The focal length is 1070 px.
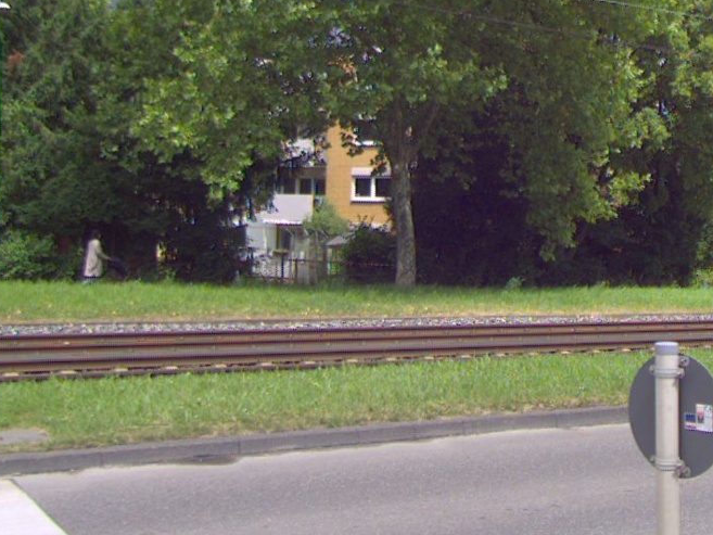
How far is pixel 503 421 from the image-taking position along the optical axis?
9056 millimetres

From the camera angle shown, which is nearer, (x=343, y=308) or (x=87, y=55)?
(x=343, y=308)

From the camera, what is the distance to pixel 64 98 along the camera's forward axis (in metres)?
31.1

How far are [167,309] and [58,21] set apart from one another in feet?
48.1

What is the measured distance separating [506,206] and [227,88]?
16.3 meters

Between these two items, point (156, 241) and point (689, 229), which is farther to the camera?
point (689, 229)

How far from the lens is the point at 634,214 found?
41031 mm

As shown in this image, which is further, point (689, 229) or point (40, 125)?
point (689, 229)

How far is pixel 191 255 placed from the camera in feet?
105

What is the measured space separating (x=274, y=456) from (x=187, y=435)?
0.64 meters

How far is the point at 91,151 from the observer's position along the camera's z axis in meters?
30.5

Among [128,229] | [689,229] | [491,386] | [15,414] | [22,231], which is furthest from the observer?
[689,229]

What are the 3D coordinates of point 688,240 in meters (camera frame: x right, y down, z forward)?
(13.34, -1.05, 41.77)

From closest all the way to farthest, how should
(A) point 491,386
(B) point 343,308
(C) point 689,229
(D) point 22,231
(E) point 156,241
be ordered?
1. (A) point 491,386
2. (B) point 343,308
3. (D) point 22,231
4. (E) point 156,241
5. (C) point 689,229

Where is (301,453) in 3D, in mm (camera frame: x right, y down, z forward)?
(-377, 1269, 7668)

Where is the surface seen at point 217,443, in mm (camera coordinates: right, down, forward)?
(-992, 1224, 7884)

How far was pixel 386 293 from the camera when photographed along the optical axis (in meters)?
23.5

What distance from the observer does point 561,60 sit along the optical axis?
1087 inches

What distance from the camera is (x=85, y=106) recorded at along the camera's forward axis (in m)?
30.1

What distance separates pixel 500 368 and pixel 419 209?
26.8 meters

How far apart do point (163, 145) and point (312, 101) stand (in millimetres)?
3785

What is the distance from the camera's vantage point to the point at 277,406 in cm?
856

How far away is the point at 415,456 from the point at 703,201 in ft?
102
